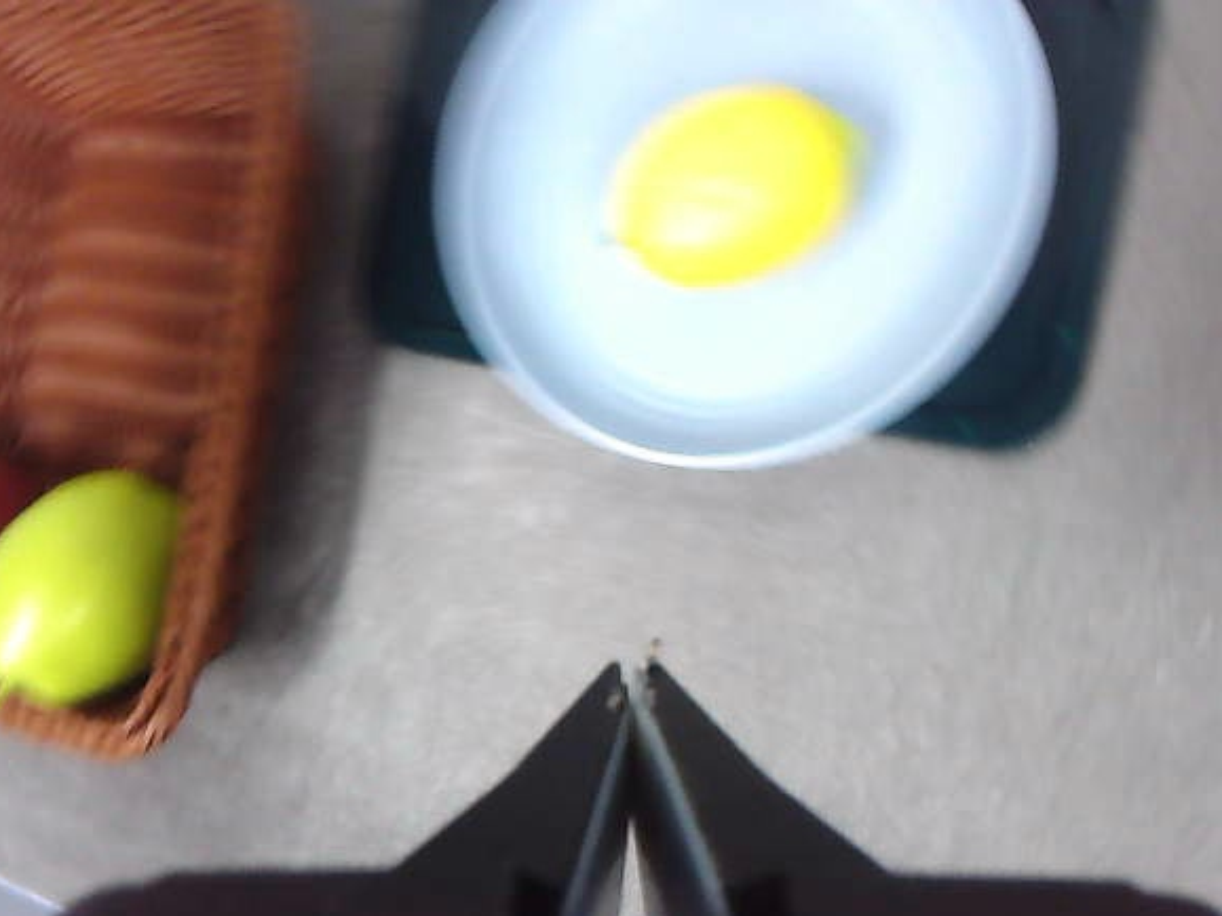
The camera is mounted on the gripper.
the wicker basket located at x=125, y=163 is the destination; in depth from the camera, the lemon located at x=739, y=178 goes farther
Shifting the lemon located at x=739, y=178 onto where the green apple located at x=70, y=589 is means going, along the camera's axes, 0.22 m left, 0.13 m down and 0.04 m forward.
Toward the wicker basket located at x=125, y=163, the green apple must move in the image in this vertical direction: up.
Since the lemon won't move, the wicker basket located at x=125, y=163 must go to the right in the image to meet it.
